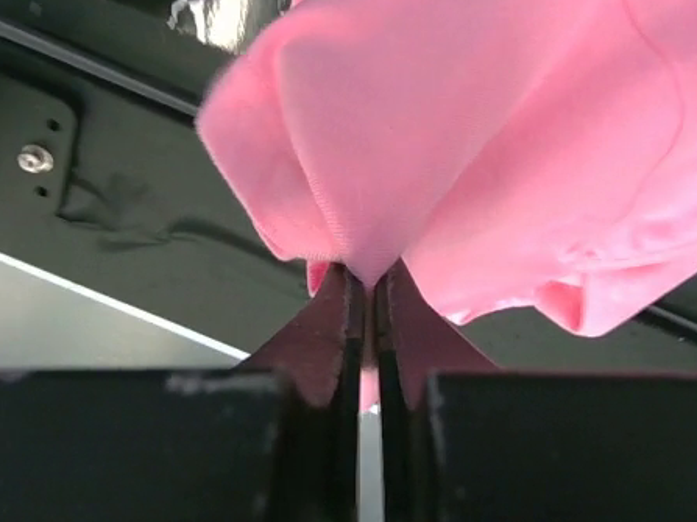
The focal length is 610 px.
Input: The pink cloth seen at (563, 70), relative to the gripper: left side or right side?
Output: Right
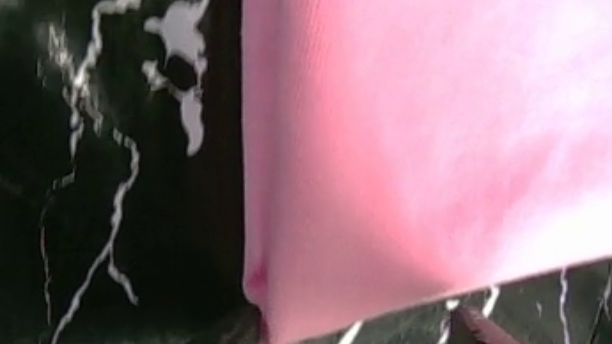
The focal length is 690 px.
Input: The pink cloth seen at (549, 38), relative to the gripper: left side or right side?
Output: Right
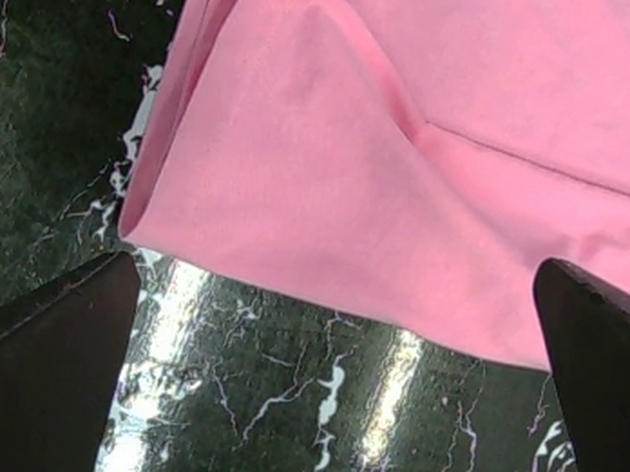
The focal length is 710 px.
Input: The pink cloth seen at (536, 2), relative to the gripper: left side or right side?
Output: Right
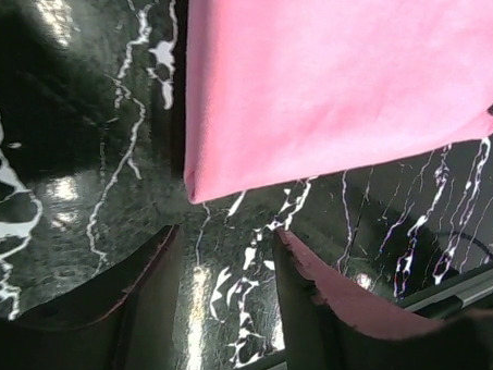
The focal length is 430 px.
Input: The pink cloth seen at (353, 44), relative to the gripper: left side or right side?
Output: Right
